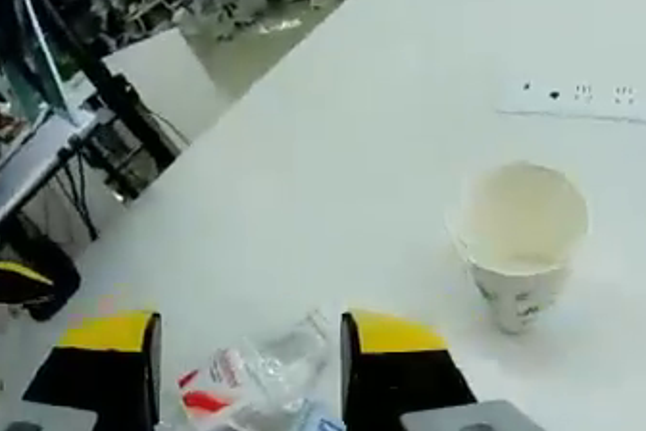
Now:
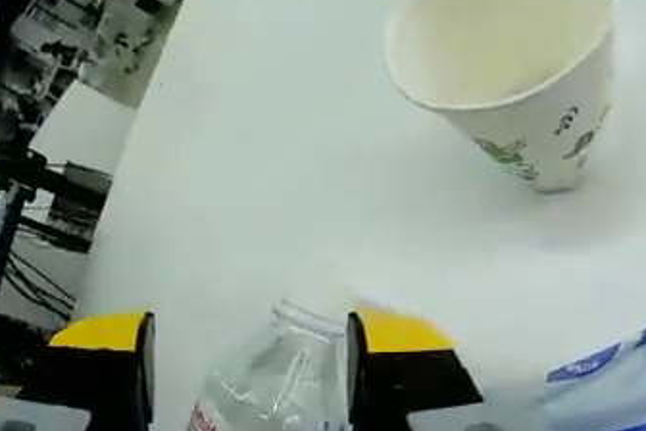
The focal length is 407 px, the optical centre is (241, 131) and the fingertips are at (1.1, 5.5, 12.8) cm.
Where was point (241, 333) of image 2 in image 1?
[252, 326]
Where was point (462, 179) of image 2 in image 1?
[456, 294]
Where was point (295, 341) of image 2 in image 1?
[304, 340]
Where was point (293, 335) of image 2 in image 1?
[304, 335]
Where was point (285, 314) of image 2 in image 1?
[314, 320]
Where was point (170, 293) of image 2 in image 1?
[194, 268]
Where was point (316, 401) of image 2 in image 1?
[305, 382]
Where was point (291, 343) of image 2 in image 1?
[300, 341]
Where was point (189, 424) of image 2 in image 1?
[212, 361]
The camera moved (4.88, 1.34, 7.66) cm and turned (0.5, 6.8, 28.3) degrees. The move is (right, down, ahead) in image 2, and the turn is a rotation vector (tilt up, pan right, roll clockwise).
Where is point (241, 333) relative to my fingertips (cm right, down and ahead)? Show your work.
In image 1: (252, 326)
Lens distortion: too large to triangulate
Depth by eye: about 22.5 cm
Right of the camera: about 0.0 cm
Down from the camera: about 12.3 cm
Offset = (right, down, depth) - fingertips = (0.0, 12.3, 22.5) - (1.1, 5.5, 12.8) = (-1.1, 6.8, 9.7) cm
Between the fingers? no
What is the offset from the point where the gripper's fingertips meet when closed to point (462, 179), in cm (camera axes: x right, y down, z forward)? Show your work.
In image 1: (456, 294)
Lens distortion: too large to triangulate
Depth by eye: about 15.9 cm
Right of the camera: about 9.7 cm
Down from the camera: about 2.1 cm
Offset = (right, down, depth) - fingertips = (9.7, 2.1, 15.9) - (1.1, 5.5, 12.8) = (8.6, -3.4, 3.1) cm
Between the fingers? no
